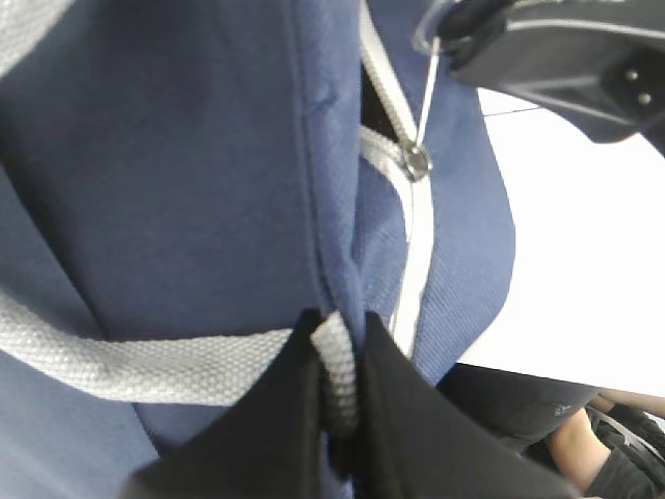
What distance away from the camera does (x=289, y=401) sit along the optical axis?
0.078 meters

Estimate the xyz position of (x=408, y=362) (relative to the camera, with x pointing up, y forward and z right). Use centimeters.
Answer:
(-2.4, 9.3, 1.4)

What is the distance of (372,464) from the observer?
0.079 meters

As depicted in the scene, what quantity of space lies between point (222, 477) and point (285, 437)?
0.013 m

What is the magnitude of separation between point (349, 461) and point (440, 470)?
0.050 metres

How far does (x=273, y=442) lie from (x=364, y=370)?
0.030m

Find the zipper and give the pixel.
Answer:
[390, 100]

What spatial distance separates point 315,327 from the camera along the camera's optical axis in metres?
0.106

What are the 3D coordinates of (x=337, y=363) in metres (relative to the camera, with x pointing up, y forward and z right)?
(-0.025, 0.099, 0.001)

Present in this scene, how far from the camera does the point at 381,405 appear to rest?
3.11 inches

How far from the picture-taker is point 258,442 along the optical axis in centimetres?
6.6

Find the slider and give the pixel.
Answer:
(416, 160)

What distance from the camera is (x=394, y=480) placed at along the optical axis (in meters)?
0.060

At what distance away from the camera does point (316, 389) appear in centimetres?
8.7

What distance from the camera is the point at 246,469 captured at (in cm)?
5.9
